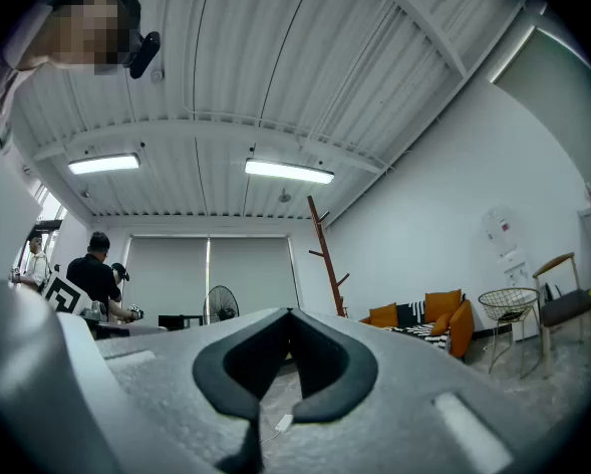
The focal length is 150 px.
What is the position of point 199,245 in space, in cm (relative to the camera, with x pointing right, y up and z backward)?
(-193.6, -17.4, -274.7)

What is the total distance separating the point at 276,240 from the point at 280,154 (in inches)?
77.50

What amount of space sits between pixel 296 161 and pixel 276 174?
53.1cm

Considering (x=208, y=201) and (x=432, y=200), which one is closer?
(x=432, y=200)

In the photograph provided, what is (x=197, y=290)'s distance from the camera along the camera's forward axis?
2396 mm

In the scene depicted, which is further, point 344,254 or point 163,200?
point 344,254

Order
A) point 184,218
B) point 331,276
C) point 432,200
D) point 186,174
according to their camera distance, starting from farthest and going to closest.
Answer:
point 184,218, point 186,174, point 432,200, point 331,276

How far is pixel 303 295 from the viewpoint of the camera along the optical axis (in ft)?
9.274

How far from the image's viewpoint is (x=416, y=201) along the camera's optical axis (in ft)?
5.867

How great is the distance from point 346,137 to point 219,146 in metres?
1.657

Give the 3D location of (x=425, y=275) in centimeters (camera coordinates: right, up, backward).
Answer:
(175.9, -52.4, -165.0)

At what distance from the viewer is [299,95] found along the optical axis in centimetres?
123.4

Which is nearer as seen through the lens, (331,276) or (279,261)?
(331,276)

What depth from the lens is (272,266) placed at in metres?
3.123

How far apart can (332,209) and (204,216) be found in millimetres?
2762

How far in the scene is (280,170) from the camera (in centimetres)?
167.6

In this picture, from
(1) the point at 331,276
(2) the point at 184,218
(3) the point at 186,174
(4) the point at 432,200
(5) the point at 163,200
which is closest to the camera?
(1) the point at 331,276

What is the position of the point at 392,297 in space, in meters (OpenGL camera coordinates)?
(1.559, -0.974, -2.100)

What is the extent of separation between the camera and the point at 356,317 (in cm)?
274.5

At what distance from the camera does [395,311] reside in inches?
75.78

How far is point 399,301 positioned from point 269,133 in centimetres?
292.1

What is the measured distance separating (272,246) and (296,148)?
7.134ft

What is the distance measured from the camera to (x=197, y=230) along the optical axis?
2.646 m
